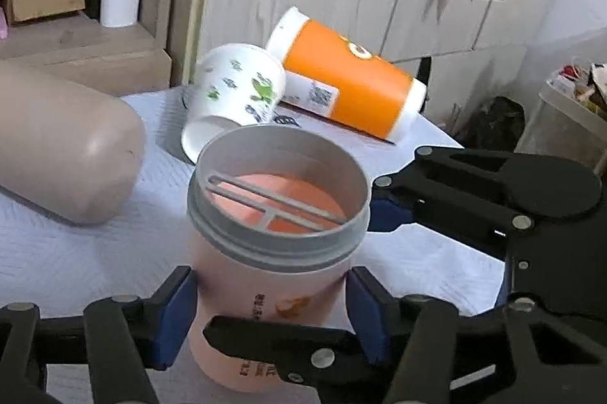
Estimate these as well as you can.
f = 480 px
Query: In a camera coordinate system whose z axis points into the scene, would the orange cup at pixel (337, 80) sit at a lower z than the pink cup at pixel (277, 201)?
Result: No
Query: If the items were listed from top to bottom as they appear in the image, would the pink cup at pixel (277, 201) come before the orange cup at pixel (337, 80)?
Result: No
